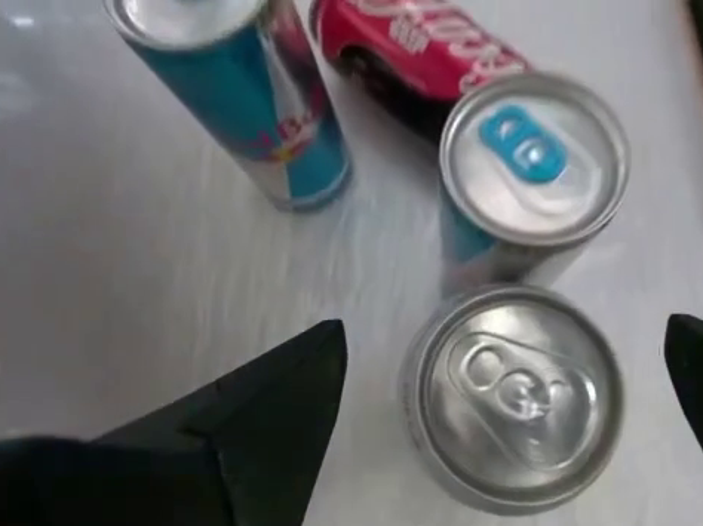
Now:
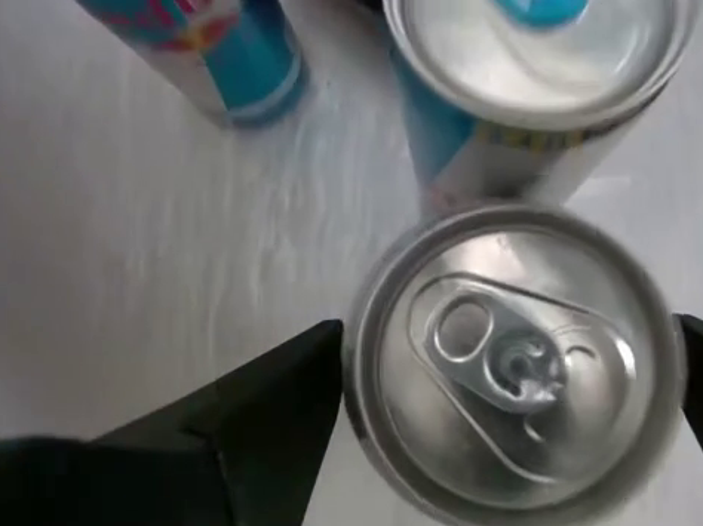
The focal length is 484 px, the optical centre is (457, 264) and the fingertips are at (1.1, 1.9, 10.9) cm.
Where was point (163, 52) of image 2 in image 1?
[258, 162]
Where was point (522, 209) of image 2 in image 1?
[523, 291]
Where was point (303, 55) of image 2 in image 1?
[350, 158]
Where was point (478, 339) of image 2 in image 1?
[494, 375]
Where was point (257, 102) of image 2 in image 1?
[314, 195]
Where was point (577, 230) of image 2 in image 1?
[558, 306]
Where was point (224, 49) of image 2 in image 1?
[300, 160]
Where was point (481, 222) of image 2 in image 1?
[495, 299]
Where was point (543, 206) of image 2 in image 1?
[537, 289]
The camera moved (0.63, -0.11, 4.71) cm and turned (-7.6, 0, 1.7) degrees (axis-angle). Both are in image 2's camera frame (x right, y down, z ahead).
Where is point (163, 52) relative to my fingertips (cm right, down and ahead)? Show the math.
In image 1: (258, 162)
Lens distortion: small
Without the rotation = (258, 162) rotated by (7.6, 0, -1.7) degrees = (247, 99)
Shift in x = 247 − 163 = 84 px
Pixels from centre = 247 − 457 = -210 px
Depth = (focal length × move right − pixels from centre × move ahead) ÷ shift = (484 × 0.63 − (-210) × 4.71) ÷ 84 = (304.92 − (-989.1)) ÷ 84 = 1294.02 ÷ 84 = 15.4 cm
Right of the camera ≈ -9.5 cm
Down from the camera ≈ -6.9 cm
From the fingertips = (right, down, depth) − fingertips = (-9.5, -6.9, 15.4) − (1.1, 1.9, 10.9) = (-10.6, -8.8, 4.5) cm
Between the fingers? no
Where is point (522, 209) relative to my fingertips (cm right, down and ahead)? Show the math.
In image 1: (523, 291)
Lens distortion: small, but the shift is too small to rely on once the turn is undone
Estimated depth ≈ 9.2 cm
Right of the camera = (x − centre x) × depth ÷ focal length = (522 − 457) × 9.2 ÷ 484 = 1.2 cm
Down from the camera = (y − centre y) × depth ÷ focal length = (209 − 264) × 9.2 ÷ 484 = -1.0 cm
From the fingertips = (right, down, depth) − fingertips = (1.2, -1.0, 9.2) − (1.1, 1.9, 10.9) = (0.1, -2.9, -1.7) cm
Between the fingers? no
